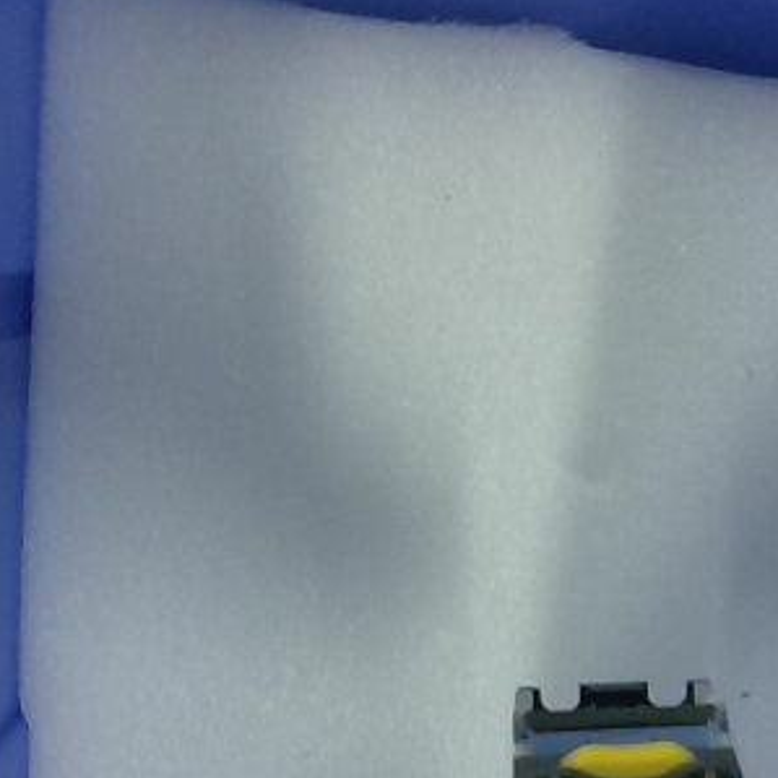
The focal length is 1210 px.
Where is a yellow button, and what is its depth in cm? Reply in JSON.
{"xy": [615, 763], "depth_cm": 15.6}
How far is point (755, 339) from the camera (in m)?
0.229
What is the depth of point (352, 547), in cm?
23.2
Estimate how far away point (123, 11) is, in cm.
20.7
